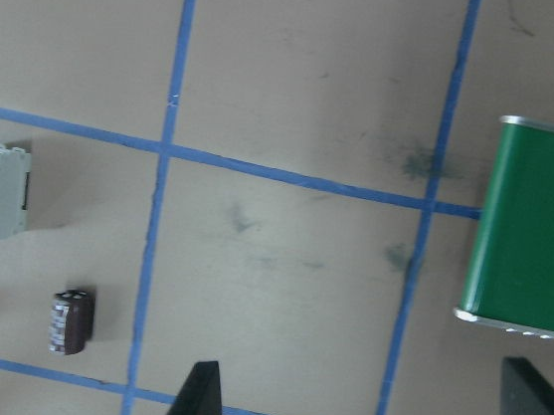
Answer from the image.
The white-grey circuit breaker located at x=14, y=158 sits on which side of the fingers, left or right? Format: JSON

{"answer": "left"}

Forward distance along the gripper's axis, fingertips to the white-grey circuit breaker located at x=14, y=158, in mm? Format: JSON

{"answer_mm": 241}

